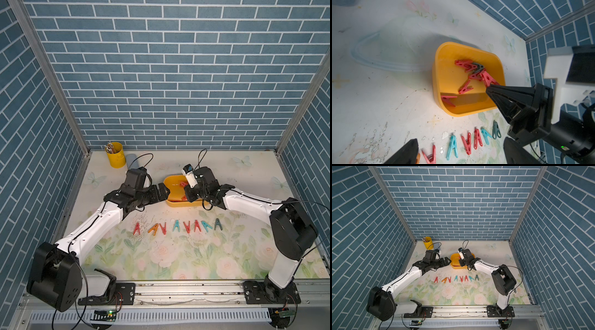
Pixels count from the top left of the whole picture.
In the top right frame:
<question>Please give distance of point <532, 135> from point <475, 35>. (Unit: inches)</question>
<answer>roughly 13.8 inches</answer>
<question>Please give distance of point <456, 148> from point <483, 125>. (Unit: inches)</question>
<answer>roughly 5.0 inches</answer>
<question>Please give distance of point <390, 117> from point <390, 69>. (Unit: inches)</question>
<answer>roughly 3.7 inches</answer>
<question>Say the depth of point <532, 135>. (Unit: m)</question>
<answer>roughly 0.133 metres</answer>
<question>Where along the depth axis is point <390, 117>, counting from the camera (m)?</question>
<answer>roughly 0.188 metres</answer>
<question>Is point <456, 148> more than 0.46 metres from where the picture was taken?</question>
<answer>no</answer>
